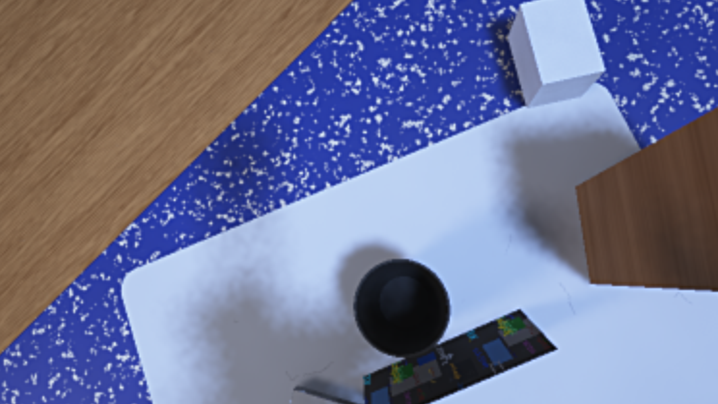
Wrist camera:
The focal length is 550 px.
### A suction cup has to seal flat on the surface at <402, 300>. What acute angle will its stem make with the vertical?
0 deg

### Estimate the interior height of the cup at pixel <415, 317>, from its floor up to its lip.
5.7 centimetres

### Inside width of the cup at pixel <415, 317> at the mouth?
4.3 centimetres

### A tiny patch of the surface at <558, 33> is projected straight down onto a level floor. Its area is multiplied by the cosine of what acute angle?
0 deg

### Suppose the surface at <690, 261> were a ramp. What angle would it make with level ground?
90 deg

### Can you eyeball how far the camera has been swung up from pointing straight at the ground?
9 deg

